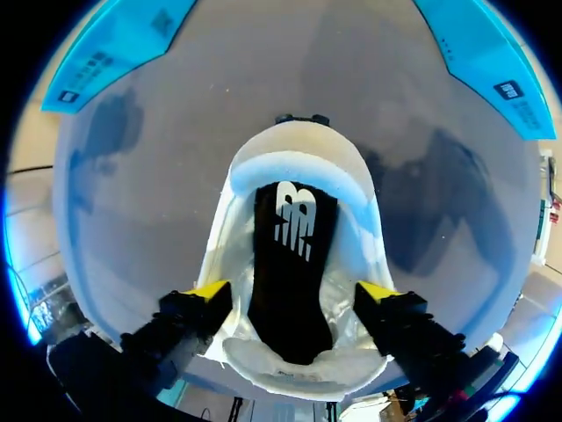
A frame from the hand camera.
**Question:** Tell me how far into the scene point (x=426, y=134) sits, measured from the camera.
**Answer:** 6 inches.

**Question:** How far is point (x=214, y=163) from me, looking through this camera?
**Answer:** 6 inches.

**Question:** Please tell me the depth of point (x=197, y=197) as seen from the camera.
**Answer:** 7 inches.

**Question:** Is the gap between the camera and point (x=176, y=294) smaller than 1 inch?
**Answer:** No.

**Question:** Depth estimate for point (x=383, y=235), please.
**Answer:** 7 inches.

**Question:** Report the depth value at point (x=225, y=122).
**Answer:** 6 inches.

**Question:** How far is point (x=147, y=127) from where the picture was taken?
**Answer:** 6 inches.

